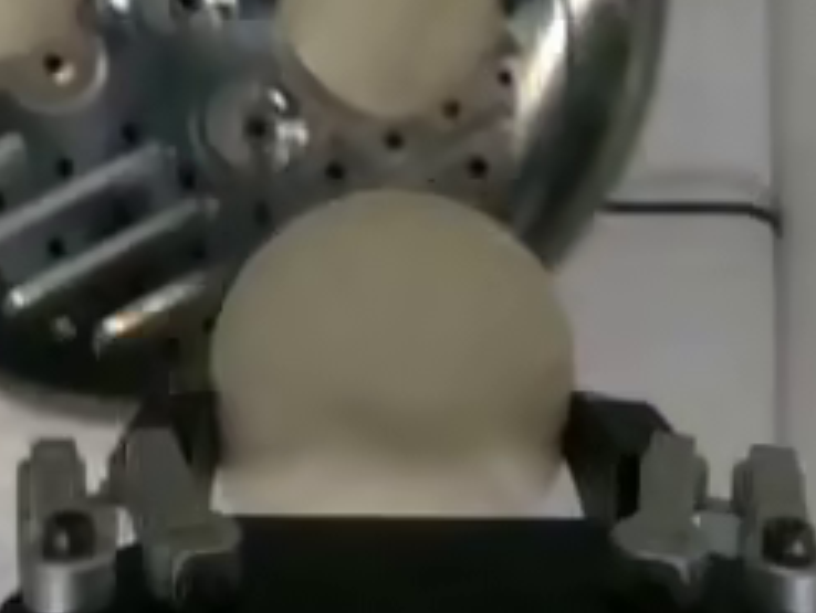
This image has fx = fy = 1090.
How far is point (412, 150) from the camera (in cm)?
38.1
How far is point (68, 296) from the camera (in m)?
0.353
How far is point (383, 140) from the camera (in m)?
0.381
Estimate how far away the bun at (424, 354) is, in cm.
22.7
